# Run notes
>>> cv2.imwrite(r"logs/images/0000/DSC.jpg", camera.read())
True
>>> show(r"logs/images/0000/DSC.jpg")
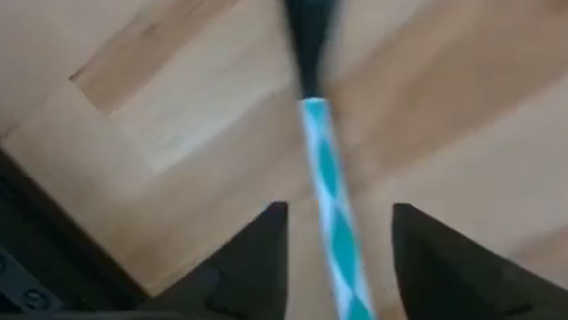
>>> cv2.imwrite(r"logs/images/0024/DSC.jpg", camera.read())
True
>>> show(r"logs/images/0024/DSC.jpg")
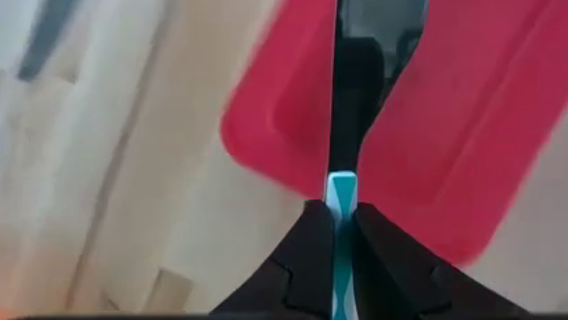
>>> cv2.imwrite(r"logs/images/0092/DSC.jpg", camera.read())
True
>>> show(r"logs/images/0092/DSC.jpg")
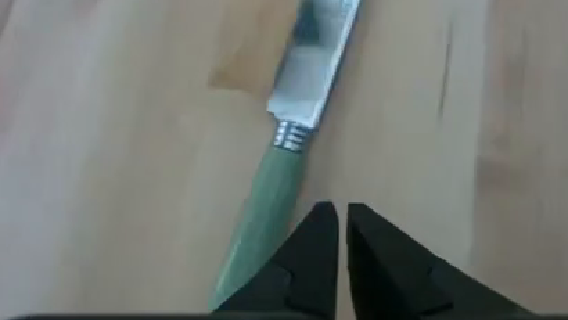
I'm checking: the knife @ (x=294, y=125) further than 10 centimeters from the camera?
Yes.
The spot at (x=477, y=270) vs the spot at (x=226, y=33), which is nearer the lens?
The spot at (x=477, y=270).
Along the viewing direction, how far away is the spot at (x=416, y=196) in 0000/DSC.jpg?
14.3 centimeters.
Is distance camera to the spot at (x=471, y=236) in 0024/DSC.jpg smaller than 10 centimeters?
No.
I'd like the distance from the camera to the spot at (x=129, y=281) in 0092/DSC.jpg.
14.2 centimeters.
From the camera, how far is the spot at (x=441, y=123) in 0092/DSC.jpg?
13.8 centimeters.
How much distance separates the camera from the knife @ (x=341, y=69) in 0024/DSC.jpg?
9.2 centimeters.
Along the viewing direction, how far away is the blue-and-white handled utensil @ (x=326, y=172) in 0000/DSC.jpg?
14.0 centimeters.
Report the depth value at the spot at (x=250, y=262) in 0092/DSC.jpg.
13.3 centimeters.
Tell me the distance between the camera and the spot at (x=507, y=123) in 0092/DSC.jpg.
13.4 centimeters.
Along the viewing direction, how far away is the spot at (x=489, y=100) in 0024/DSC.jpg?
24.2 centimeters.
